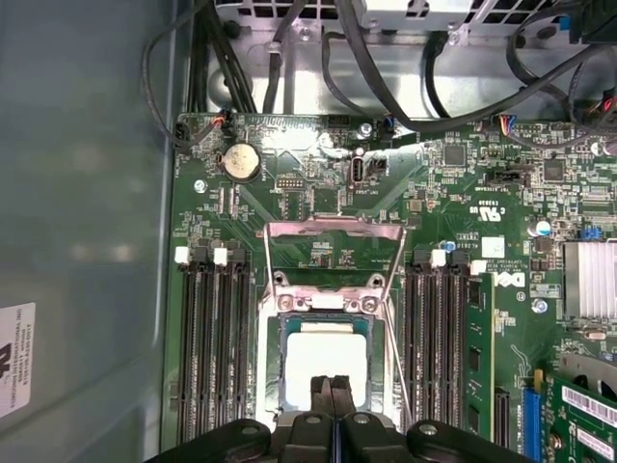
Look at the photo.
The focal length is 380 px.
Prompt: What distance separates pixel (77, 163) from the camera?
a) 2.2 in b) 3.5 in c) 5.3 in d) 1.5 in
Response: c

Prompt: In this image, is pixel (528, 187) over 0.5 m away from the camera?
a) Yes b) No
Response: b

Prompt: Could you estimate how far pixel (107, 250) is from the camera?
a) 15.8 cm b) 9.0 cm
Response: a

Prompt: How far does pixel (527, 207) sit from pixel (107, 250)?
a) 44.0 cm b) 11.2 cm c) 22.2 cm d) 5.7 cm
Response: c

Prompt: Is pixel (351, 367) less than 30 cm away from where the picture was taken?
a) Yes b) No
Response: a

